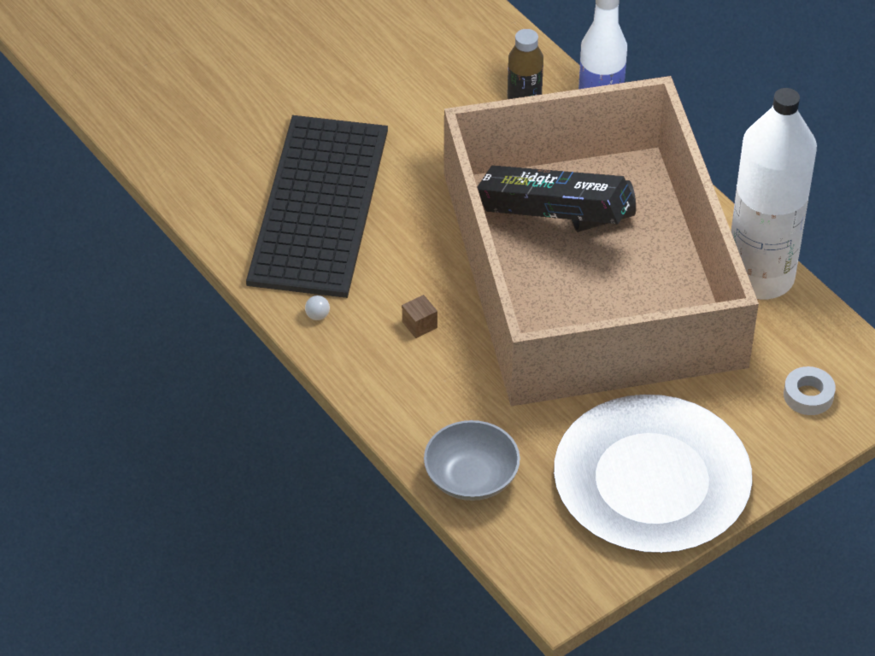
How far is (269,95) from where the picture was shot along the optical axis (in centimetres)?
332.5

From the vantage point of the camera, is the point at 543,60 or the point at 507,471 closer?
the point at 507,471

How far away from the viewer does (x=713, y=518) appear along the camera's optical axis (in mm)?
2848

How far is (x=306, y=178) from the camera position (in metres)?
3.200

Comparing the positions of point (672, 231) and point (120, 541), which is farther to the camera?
point (120, 541)

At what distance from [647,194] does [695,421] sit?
15.26 inches

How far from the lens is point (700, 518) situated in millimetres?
2853

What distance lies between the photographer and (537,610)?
2.781m

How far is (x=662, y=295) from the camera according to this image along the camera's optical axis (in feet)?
10.122

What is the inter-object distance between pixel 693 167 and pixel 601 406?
34.7 cm

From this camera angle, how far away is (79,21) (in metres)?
3.420

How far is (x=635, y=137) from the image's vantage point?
3.233m

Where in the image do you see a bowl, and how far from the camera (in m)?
(472, 459), 2.915 m

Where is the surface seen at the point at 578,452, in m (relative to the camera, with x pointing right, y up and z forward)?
(0.167, -0.148, 2.912)

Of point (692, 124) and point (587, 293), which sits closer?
point (587, 293)

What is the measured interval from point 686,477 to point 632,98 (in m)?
0.552

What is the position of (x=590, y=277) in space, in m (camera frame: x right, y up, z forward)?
(0.194, 0.064, 3.106)

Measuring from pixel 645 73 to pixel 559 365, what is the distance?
148.0cm
